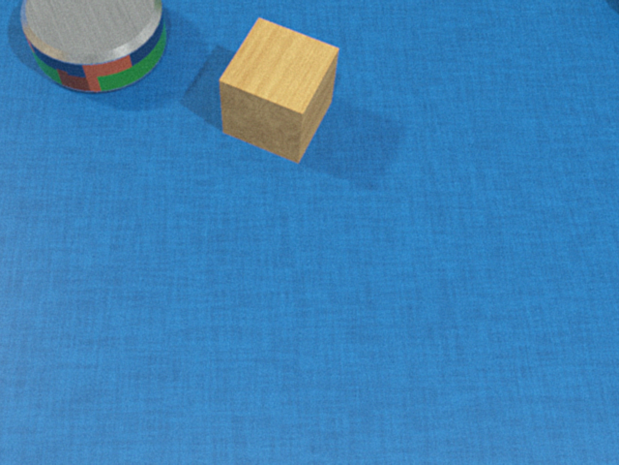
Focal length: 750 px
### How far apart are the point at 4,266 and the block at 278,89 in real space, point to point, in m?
Roughly 0.180 m

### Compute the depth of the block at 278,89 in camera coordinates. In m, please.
Roughly 0.416 m

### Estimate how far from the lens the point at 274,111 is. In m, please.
Roughly 0.420 m

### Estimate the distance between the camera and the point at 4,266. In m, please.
Roughly 0.414 m

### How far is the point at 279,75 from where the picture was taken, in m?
Roughly 0.421 m

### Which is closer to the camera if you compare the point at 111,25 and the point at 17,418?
The point at 17,418

